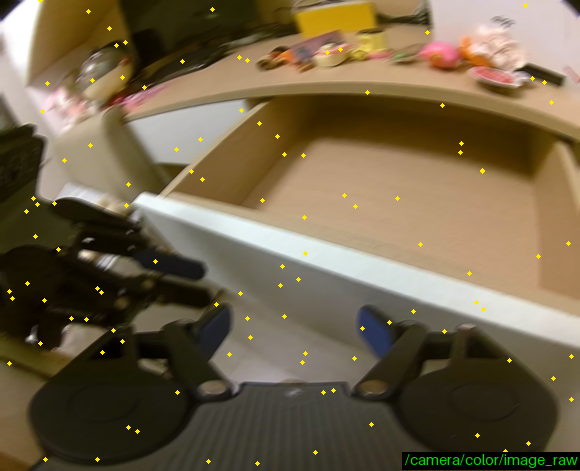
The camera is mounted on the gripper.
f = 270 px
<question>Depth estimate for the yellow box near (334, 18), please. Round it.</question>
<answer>51 centimeters</answer>
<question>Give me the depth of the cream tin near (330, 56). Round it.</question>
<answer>34 centimeters</answer>
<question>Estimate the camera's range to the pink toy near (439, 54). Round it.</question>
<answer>26 centimeters</answer>
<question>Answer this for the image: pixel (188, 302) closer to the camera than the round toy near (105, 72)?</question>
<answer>yes</answer>
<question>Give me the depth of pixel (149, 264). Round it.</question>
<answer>20 centimeters</answer>
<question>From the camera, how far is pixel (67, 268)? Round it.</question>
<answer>14 centimeters</answer>
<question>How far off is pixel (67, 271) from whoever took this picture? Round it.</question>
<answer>13 centimeters</answer>
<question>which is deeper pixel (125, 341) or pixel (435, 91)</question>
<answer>pixel (435, 91)</answer>
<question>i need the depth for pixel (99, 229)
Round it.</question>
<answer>19 centimeters</answer>
